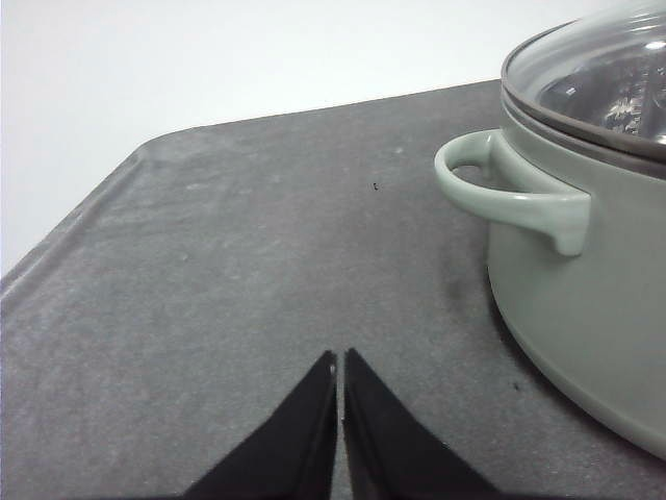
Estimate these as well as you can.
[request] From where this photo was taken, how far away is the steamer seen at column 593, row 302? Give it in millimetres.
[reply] About 176 mm from the camera.
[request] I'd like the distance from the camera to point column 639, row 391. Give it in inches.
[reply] The depth is 6.9 in.
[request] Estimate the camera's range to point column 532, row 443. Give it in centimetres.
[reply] 22.4 cm from the camera.
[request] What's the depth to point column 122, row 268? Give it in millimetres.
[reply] 423 mm from the camera.
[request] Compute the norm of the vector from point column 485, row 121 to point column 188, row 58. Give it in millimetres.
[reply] Approximately 431 mm.
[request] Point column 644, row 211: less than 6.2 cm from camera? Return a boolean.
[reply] False
